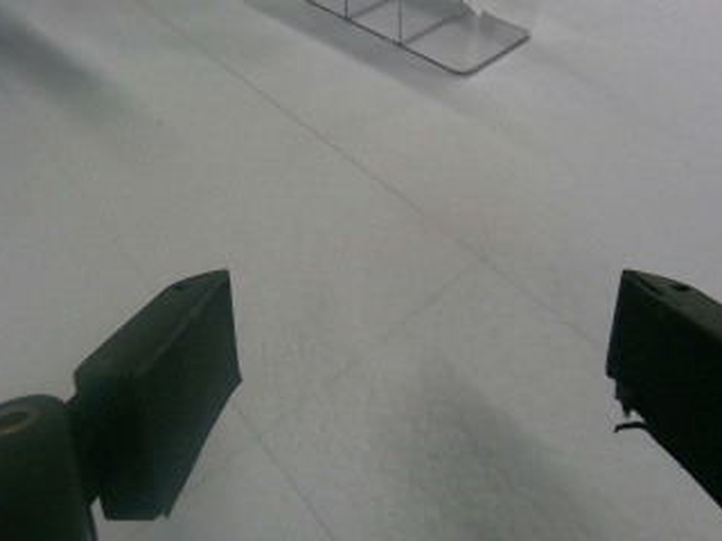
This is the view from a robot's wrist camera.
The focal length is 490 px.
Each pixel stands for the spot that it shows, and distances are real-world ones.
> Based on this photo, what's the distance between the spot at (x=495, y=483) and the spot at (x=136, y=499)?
~92mm
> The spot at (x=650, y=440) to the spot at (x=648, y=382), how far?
~62mm
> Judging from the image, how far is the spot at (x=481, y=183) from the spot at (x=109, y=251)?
~143mm
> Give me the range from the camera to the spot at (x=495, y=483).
~128mm
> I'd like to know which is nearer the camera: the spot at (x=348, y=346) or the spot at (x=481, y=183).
the spot at (x=348, y=346)
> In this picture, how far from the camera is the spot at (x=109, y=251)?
~182mm
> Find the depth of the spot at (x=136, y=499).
~68mm
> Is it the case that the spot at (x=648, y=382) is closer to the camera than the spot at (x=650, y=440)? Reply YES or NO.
YES
